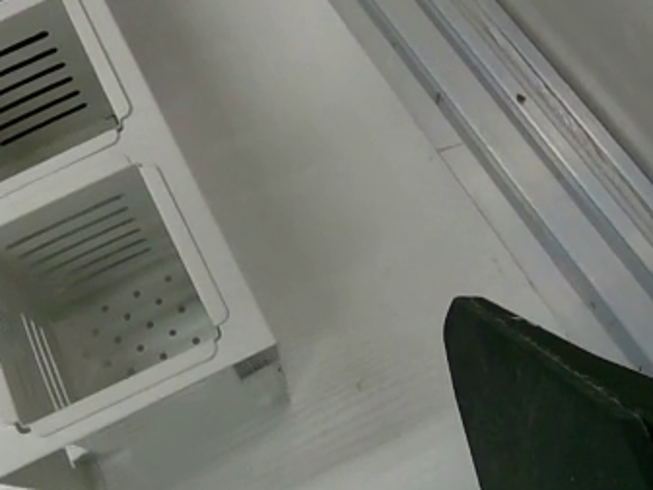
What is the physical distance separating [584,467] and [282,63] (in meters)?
0.38

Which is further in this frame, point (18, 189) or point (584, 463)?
point (18, 189)

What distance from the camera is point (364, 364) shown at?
386 mm

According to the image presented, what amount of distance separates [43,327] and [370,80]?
226mm

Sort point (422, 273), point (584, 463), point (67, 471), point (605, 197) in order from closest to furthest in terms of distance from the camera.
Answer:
1. point (584, 463)
2. point (67, 471)
3. point (422, 273)
4. point (605, 197)

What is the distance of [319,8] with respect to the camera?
0.46 metres

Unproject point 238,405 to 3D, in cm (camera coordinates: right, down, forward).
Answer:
(-4.4, 7.9, 37.8)

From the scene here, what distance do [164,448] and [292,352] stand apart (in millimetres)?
78

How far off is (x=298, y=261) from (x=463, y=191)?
0.10 meters

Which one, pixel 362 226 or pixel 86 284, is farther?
pixel 362 226

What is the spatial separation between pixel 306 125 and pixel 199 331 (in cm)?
13.6

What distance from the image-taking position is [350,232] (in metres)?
0.41

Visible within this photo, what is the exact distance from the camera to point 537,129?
45.0 cm

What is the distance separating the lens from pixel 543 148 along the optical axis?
1.460ft

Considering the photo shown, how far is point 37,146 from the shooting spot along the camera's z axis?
394 mm

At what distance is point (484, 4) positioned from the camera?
48.7cm

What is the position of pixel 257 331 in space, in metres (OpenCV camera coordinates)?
(-0.024, 0.029, 0.261)

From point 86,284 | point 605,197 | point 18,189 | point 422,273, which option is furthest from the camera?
point 605,197

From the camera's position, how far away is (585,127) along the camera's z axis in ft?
1.48

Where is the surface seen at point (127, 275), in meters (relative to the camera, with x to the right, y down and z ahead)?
(-0.098, 0.015, 0.369)

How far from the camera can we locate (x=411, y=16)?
479 millimetres

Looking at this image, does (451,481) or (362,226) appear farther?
(362,226)

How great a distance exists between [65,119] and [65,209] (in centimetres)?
12.0
